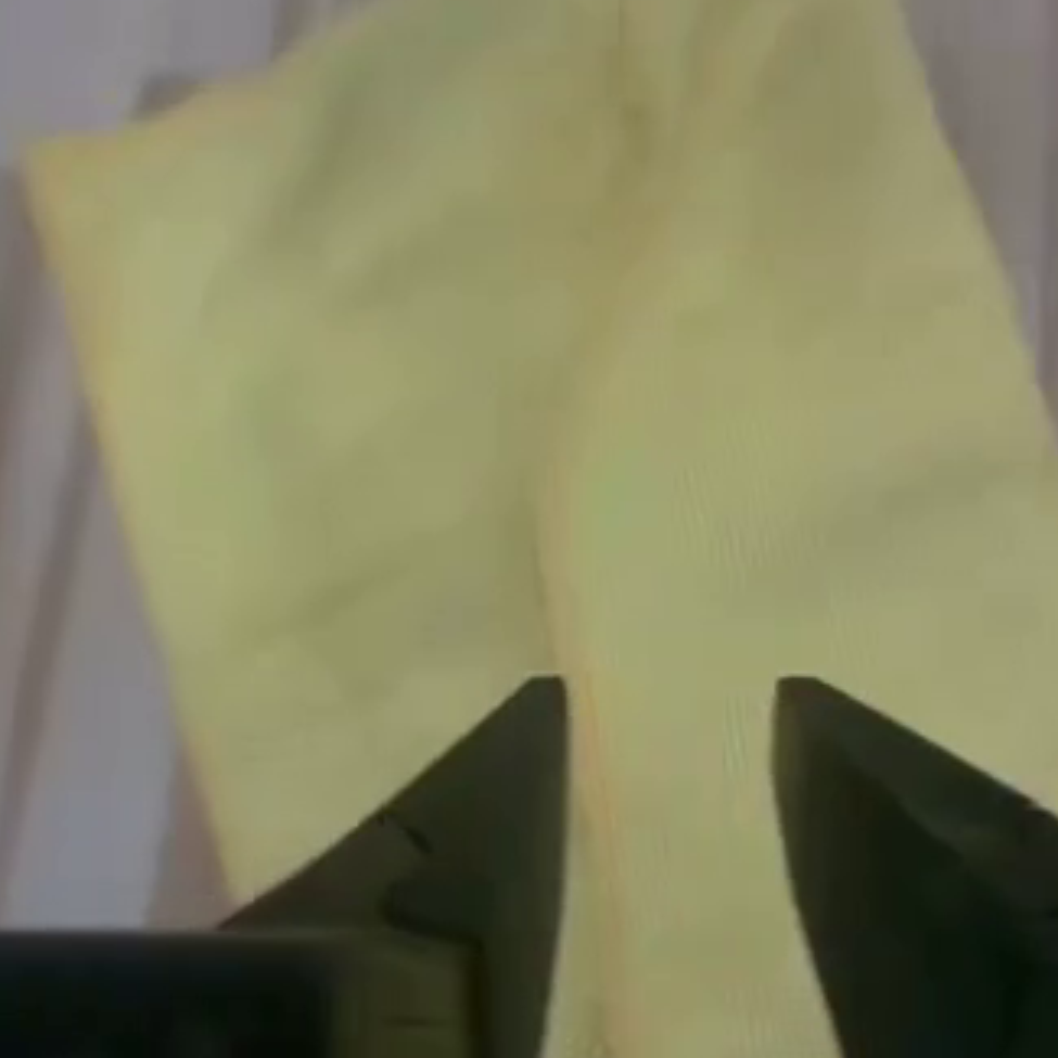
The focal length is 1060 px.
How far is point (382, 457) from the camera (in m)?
0.24
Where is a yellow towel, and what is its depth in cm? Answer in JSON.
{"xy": [555, 369], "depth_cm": 23.1}
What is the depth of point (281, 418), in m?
0.24
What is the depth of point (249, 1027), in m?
0.04
